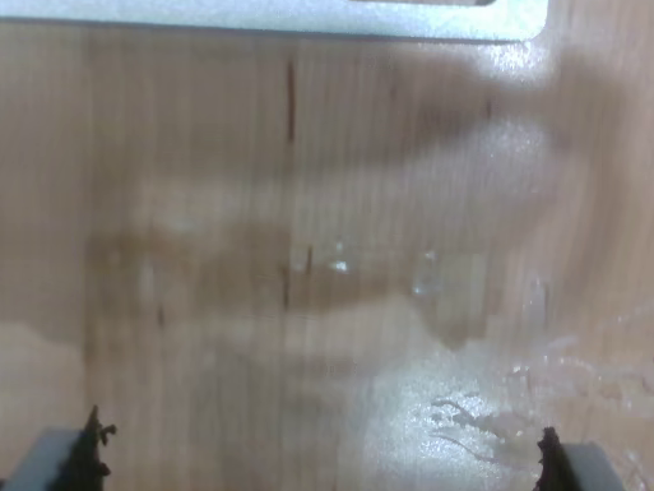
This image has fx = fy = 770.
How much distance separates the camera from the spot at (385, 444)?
17.4 centimetres.
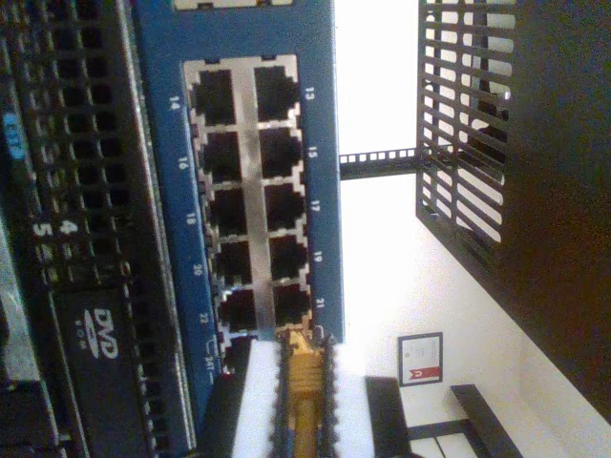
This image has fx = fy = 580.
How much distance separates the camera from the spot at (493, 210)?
42.4 centimetres.
